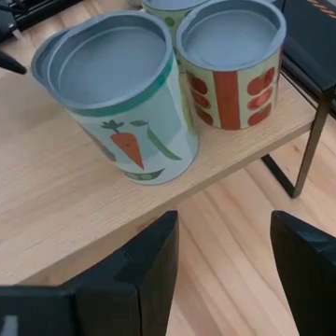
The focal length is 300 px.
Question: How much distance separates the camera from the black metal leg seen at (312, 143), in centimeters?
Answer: 23.9 cm

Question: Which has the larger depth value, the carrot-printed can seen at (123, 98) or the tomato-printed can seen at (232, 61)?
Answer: The tomato-printed can

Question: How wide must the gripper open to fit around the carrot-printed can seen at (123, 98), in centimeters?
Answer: 5.7 cm

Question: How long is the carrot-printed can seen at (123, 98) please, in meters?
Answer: 0.102 m

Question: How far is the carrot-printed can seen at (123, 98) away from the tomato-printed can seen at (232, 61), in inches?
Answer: 3.1 in

